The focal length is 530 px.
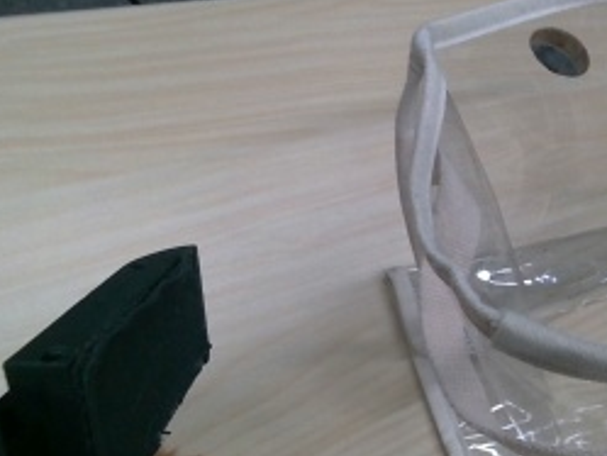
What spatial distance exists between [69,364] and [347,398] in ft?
0.683

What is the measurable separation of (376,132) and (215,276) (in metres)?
0.133

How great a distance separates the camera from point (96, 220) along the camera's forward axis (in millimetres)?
285

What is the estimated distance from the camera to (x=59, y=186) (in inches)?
11.48

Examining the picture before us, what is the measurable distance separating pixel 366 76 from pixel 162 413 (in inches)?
11.98

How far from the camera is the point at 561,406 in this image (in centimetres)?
26.1

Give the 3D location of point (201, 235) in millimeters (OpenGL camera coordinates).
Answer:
(-52, -4, -286)

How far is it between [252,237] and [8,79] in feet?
0.527

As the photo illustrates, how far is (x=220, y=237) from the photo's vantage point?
0.940 ft

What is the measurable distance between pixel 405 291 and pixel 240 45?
18.9 centimetres

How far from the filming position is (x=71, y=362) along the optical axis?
0.064 meters

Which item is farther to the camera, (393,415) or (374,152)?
(374,152)

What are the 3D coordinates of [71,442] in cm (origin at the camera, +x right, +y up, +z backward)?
(-2.7, -2.5, -6.5)

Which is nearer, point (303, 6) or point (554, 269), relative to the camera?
point (554, 269)

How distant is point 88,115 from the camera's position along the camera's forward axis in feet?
1.025

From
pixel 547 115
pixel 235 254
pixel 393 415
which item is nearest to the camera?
pixel 393 415

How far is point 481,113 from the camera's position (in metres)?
0.346

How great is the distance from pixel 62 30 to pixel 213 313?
197 mm

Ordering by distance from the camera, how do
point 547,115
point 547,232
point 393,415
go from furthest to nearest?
point 547,115, point 547,232, point 393,415

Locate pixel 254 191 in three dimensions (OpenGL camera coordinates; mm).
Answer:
(-26, 20, -301)

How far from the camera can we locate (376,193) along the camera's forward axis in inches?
12.18

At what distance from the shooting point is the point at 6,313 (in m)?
0.260

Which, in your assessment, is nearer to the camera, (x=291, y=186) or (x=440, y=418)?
(x=440, y=418)
